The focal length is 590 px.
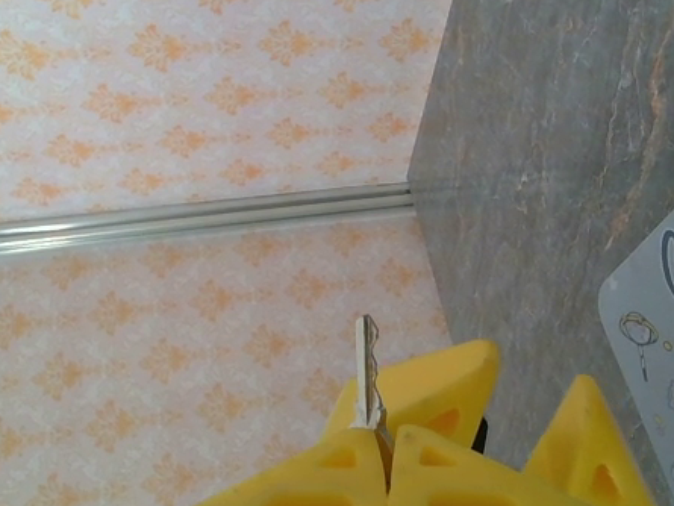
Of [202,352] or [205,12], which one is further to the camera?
[202,352]

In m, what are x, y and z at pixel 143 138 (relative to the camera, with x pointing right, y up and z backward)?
(-0.222, 0.132, -0.700)

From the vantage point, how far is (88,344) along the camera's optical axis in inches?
30.05

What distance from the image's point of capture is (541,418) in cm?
47.8

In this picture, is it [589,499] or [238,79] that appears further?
[238,79]

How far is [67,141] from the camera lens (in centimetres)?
68.7

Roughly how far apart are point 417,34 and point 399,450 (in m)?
0.59

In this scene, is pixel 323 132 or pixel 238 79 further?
pixel 323 132

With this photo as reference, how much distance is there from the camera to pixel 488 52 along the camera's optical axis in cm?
48.9

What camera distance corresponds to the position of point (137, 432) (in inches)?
28.23

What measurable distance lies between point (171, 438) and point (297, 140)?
38.5 cm

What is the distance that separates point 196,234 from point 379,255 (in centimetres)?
25.5

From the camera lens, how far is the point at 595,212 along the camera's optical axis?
0.36m

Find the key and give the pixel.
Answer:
[370,365]

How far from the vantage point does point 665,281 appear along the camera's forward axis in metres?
0.19

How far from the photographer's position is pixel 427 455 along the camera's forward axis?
0.08 metres

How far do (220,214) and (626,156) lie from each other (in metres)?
0.60

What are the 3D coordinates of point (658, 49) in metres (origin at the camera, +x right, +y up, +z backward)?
(0.163, 0.103, -0.283)
